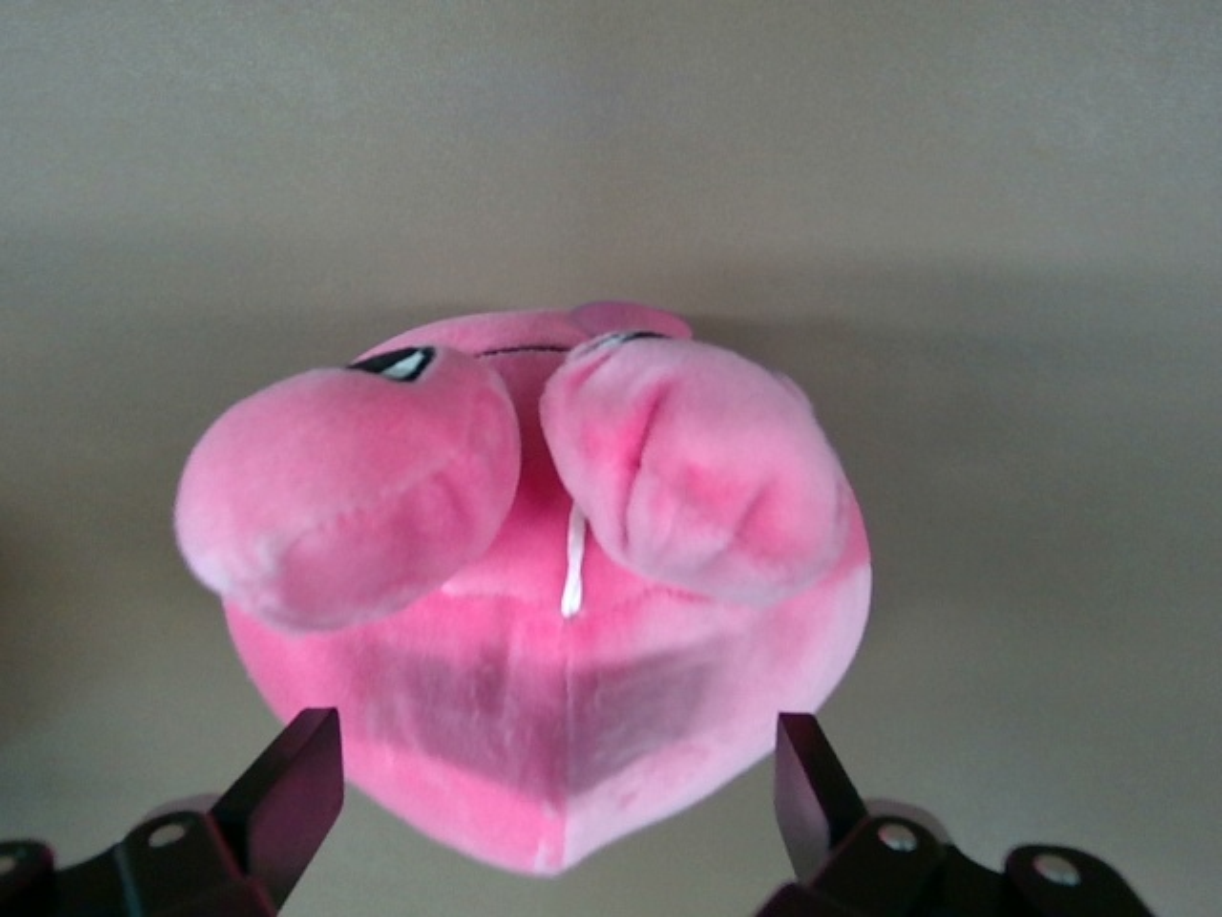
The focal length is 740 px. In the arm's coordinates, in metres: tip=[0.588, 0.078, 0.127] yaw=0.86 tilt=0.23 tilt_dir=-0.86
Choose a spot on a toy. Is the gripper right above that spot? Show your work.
Toy: at (558, 549)
Spot straight below the gripper: (567, 730)
Error right in the image ≈ 0.000 m
Error up in the image ≈ 0.050 m
Image right, in the arm's axes = (cos(yaw), sin(yaw)) = (cos(0.86), sin(0.86)) = (0.652, 0.758)
Image up, in the arm's axes = (-sin(yaw), cos(yaw)) = (-0.758, 0.652)
Move = error right × image right + error up × image up = 0.000 × (0.652, 0.758) + 0.050 × (-0.758, 0.652) = (-0.038, 0.033) m
Goal = tip + move = (0.588, 0.078) + (-0.038, 0.033) = (0.550, 0.111) m
Distance to move = √((-0.038)² + 0.033²) = 0.050 m
Lined up (within 0.02 m)? 0.050 ≥ 0.02, so no
